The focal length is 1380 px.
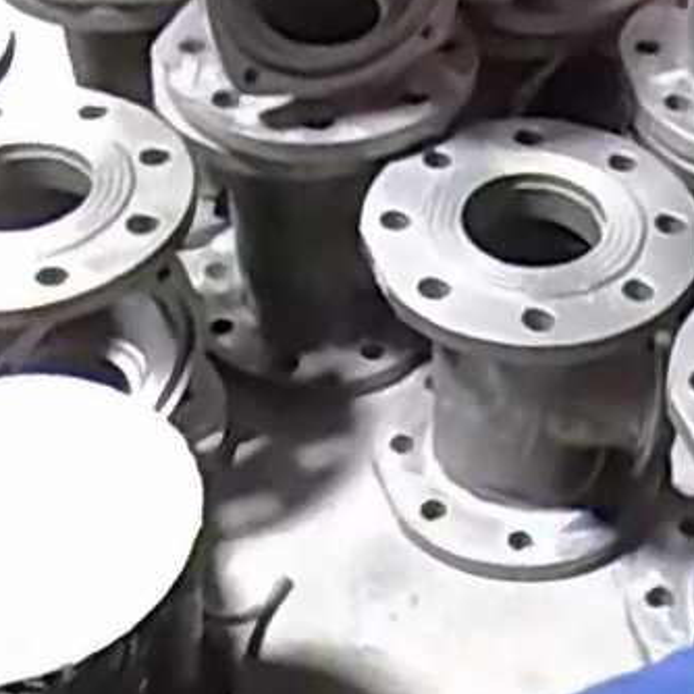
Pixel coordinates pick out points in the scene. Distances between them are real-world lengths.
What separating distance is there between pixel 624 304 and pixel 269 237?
1.004 feet

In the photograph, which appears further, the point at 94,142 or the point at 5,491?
the point at 94,142

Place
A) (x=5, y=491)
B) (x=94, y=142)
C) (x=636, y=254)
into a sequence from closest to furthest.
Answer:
1. (x=5, y=491)
2. (x=636, y=254)
3. (x=94, y=142)

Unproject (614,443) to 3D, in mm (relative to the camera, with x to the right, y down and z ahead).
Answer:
(173, 63, 883)

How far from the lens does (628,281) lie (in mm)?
769

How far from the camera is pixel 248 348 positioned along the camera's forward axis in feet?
3.418

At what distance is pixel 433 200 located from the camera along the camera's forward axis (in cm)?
82.9

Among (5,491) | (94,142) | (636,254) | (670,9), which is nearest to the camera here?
(5,491)

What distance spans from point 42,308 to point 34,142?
139mm

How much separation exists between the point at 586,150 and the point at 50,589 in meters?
0.420

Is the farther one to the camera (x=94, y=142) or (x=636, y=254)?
(x=94, y=142)

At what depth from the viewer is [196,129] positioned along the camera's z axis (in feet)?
2.809

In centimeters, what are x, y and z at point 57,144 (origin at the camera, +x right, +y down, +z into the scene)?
(-17.1, -12.1, 85.5)

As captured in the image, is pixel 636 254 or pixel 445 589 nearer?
pixel 636 254

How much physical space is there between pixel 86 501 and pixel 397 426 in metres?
0.370

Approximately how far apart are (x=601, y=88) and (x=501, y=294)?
0.247 meters

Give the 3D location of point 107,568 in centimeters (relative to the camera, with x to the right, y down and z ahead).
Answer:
(-10.3, 9.6, 62.0)

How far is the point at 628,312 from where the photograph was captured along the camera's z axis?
75.6 centimetres

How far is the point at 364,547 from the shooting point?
36.16 inches

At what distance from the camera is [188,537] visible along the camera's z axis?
24.87 inches

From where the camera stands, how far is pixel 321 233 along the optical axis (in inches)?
37.58

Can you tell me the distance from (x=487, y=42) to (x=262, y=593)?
400 millimetres

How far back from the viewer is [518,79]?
0.945 meters
